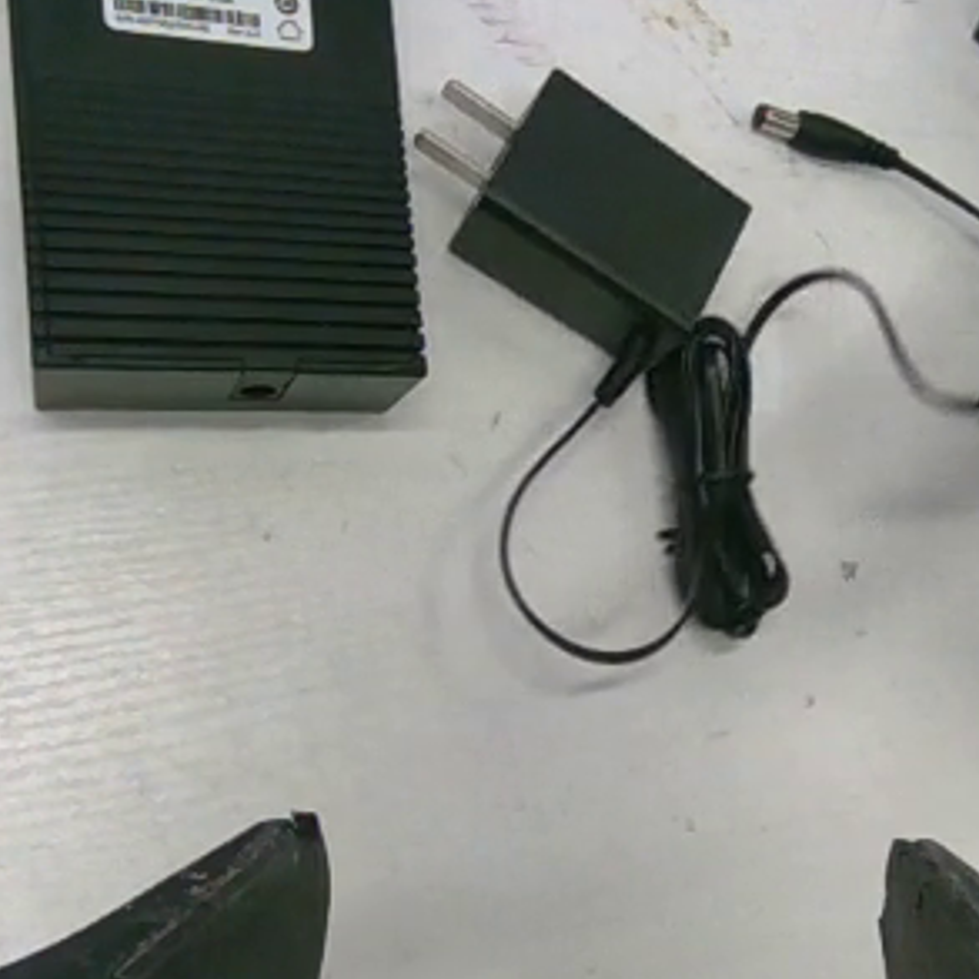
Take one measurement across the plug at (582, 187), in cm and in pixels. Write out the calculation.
Real size ≈ 4.0 cm
Endpoints: (514, 293), (627, 119)
Size in pixels = √((627 - 514)² + (293 - 119)²) = 207 px
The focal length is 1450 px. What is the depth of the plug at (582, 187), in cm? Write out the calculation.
Distance = focal length × real size / size in pixels = 1450 × 4.0 / 207 = 28.0 cm
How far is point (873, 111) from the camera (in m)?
0.339
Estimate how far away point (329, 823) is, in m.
0.270
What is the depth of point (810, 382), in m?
0.323
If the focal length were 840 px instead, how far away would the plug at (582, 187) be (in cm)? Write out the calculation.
Distance = focal length × real size / size in pixels = 840 × 4.0 / 207 = 16.2 cm
